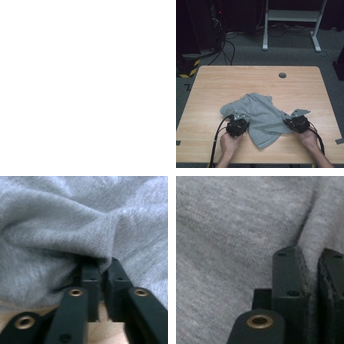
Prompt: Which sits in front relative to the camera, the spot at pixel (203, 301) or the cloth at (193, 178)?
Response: the spot at pixel (203, 301)

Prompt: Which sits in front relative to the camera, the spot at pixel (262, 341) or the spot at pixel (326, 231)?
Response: the spot at pixel (262, 341)

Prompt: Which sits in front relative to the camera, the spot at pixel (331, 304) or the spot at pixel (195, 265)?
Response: the spot at pixel (331, 304)

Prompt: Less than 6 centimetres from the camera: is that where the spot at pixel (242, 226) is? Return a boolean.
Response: false

